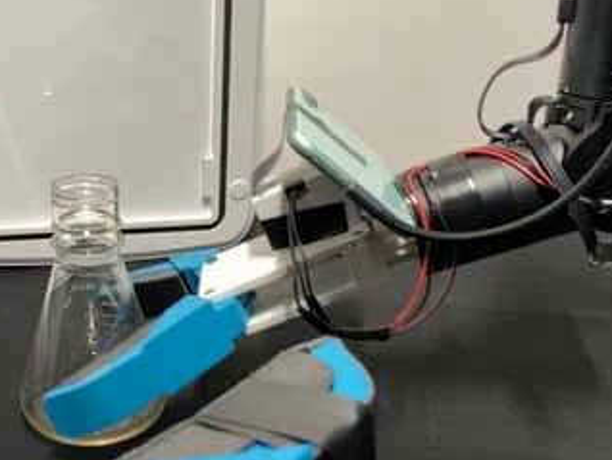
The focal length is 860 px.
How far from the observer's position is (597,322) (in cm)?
61.6

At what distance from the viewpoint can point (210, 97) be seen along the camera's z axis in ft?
2.198

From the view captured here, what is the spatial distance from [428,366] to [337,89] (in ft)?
1.279

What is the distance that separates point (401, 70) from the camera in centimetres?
84.9

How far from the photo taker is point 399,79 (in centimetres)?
85.2

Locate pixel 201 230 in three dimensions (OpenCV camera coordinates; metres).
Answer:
(-0.085, 0.000, 0.695)

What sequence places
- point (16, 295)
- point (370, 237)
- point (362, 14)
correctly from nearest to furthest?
point (370, 237), point (16, 295), point (362, 14)

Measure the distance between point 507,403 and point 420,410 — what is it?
0.169ft

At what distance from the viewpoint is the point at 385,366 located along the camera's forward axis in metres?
0.534

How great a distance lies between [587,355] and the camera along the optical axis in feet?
1.861

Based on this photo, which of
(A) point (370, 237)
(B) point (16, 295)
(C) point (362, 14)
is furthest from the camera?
(C) point (362, 14)

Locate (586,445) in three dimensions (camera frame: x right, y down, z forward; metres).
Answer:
(0.144, 0.113, 0.466)

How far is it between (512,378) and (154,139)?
319 mm

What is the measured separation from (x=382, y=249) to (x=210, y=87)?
25.6 cm

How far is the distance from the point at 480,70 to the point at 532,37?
2.03 inches

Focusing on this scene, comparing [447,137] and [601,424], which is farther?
[447,137]

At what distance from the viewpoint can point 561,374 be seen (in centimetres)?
54.2

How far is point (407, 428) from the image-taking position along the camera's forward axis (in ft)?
1.538

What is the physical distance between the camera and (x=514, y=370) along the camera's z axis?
0.540 metres

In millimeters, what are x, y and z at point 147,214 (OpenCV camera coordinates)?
(-128, -13, 683)

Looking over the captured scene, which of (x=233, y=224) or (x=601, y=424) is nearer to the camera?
(x=601, y=424)

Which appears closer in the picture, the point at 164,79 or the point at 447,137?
the point at 164,79

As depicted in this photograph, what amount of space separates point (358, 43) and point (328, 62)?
3.3cm
